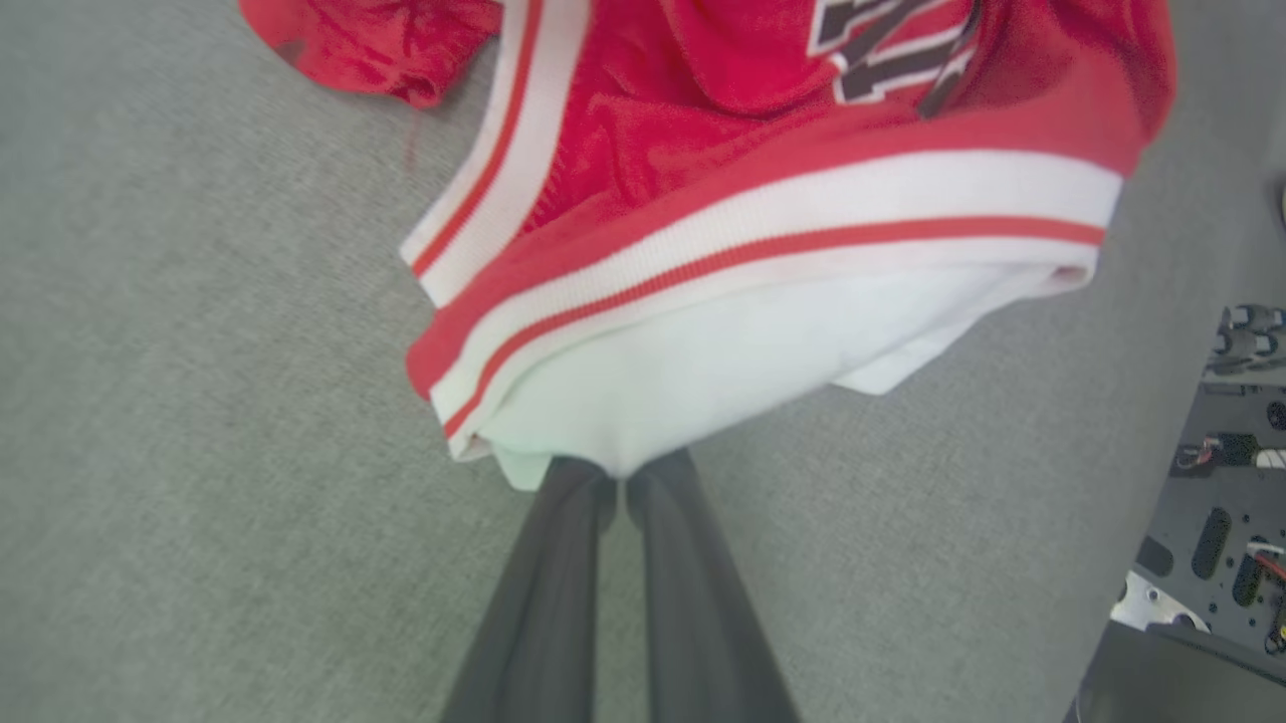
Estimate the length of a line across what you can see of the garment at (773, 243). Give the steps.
True span ≈ 15.3 cm
Edge pixels: (404, 243), (1100, 243)
Apparent span = 1100 - 404 = 696 px
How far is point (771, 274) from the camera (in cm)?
8.6
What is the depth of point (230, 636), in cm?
11.7
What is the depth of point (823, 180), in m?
0.09
